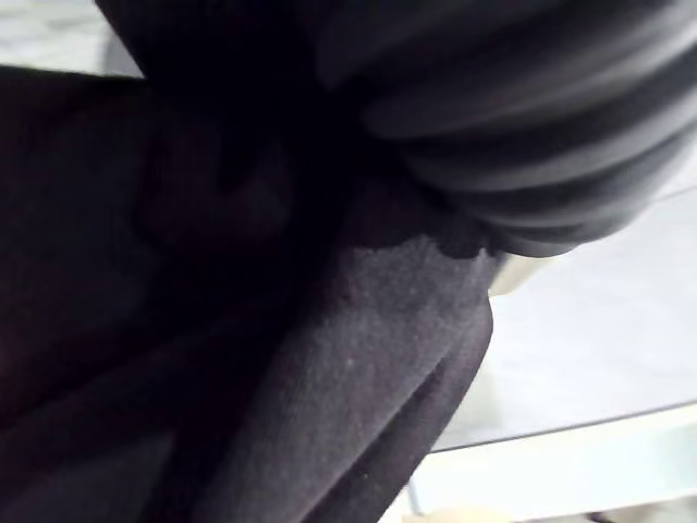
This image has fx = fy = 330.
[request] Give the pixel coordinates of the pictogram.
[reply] I can't spot any pictogram.
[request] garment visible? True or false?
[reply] true
